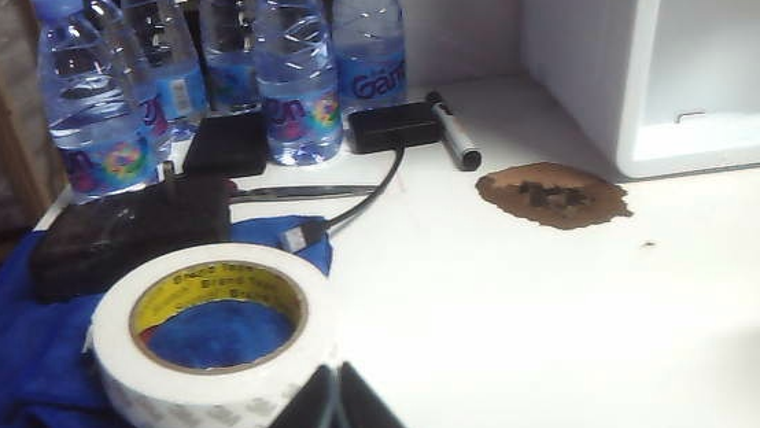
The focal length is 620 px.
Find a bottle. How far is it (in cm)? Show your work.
Pixel: (295, 62)
Endpoints: (256, 62), (331, 51)
Span in the image = sqrt((331 - 256)**2 + (62 - 51)**2) = 76 px
Physical span ~ 6.0 cm
Depth = focal length * physical span / span in the image = 620 * 6.0 / 76 = 48.9 cm
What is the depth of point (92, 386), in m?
0.296
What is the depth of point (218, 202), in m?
0.383
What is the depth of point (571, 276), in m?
0.360
